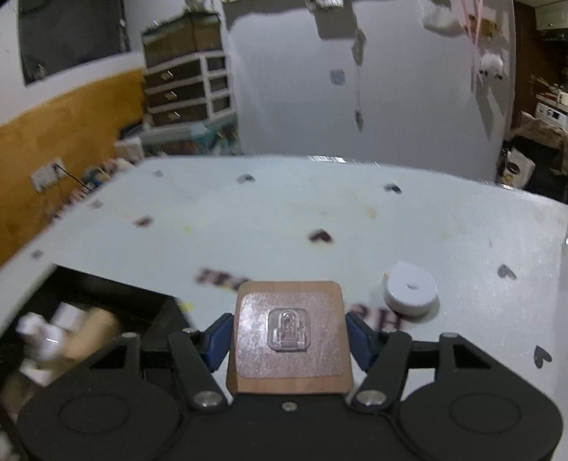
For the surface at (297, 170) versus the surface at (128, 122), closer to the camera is the surface at (297, 170).
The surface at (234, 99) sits 111.7 centimeters from the camera.
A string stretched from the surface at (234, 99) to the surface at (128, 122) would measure 56.6 centimeters.
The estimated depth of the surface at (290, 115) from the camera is 107.7 centimeters.
